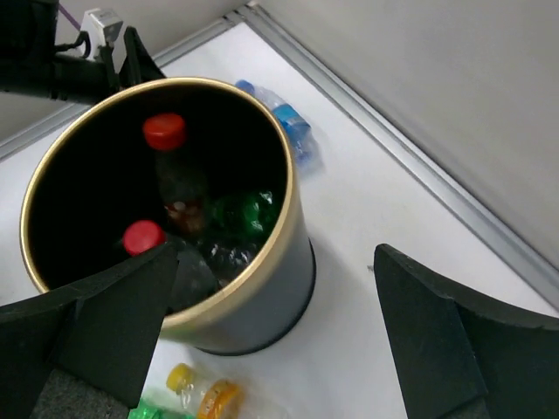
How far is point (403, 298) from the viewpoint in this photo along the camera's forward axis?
112mm

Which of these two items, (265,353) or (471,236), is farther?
(471,236)

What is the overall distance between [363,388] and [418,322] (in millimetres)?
379

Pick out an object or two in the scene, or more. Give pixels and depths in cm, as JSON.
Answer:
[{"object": "green bottle", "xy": [246, 215], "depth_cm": 40.6}]

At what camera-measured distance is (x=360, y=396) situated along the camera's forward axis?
418 millimetres

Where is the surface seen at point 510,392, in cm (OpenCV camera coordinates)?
(4.1, 3.4, 6.2)

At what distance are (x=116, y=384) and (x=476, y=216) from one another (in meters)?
0.520

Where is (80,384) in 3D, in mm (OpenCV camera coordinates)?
(-50, 43, 82)

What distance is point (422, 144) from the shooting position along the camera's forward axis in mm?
552

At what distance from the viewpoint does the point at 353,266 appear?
1.604 feet

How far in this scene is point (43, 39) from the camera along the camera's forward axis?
36.3cm

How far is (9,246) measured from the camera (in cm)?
56.6

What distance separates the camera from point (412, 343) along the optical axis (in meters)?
0.104

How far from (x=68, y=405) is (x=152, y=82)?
0.964 feet

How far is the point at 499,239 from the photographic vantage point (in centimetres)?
48.1

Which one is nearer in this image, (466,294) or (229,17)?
(466,294)

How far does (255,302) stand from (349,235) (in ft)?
0.895

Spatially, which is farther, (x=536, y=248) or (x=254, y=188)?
(x=536, y=248)
